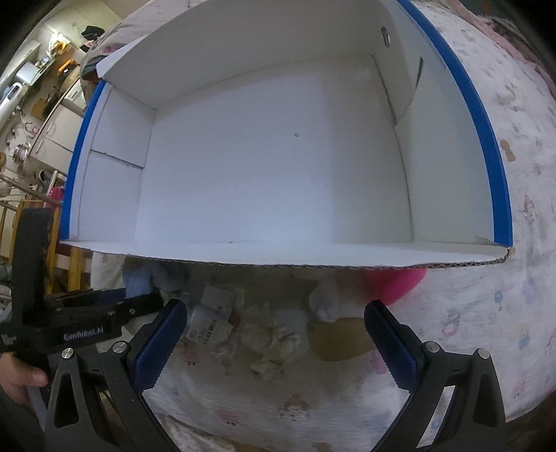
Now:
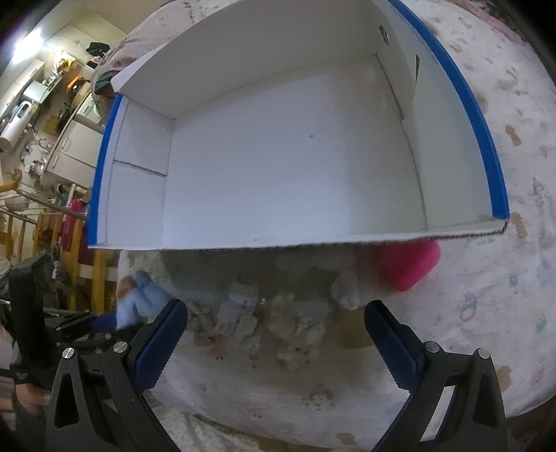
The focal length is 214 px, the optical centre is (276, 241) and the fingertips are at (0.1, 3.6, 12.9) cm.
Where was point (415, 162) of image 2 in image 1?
[405, 171]
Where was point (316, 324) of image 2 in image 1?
[292, 334]
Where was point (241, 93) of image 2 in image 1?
[228, 85]
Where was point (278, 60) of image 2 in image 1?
[270, 53]
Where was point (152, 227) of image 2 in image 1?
[125, 223]
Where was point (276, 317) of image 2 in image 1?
[250, 329]
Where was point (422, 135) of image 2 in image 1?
[417, 143]
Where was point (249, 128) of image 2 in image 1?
[233, 122]
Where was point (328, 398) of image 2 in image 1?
[303, 409]
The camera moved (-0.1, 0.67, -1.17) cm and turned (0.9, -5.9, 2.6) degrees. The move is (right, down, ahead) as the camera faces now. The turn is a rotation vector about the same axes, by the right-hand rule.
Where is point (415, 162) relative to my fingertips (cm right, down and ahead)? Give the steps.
In image 1: (405, 171)
Lens distortion: too large to triangulate
Estimated depth ≈ 15.5 cm
Right of the camera ≈ 12.7 cm
Down from the camera ≈ -7.2 cm
From the fingertips = (right, down, depth) - fingertips = (12.7, -7.2, 15.5) - (0.1, 3.6, 12.9) = (12.6, -10.8, 2.6) cm
Between the fingers? no
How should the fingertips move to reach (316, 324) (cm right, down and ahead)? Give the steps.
In image 1: (292, 334)
Lens distortion: small
Without the rotation = (292, 334) rotated by (-0.9, 5.9, -2.6) degrees = (319, 338)
Shift in y = 338 - 324 = 14 px
Pixels from centre = 338 - 241 = 97 px
Depth = (focal length · move down - pixels from centre · move ahead) / shift = (214 · 0.67 - 97 · (-1.17)) / 14 = (143.38 - (-113.49)) / 14 = 256.87 / 14 = 18.3 cm
Right of the camera ≈ 3.6 cm
Down from the camera ≈ 7.6 cm
From the fingertips = (right, down, depth) - fingertips = (3.6, 7.6, 18.3) - (0.1, 3.6, 12.9) = (3.5, 4.0, 5.4) cm
Between the fingers? no
